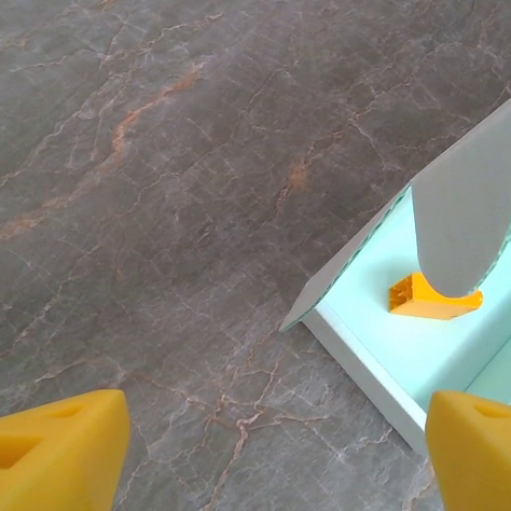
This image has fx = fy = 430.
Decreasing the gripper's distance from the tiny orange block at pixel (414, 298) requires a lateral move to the right.
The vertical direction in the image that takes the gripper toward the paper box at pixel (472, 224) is up.
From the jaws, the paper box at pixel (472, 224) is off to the right as seen in the photo.
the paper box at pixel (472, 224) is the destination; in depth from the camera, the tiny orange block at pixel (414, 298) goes closer
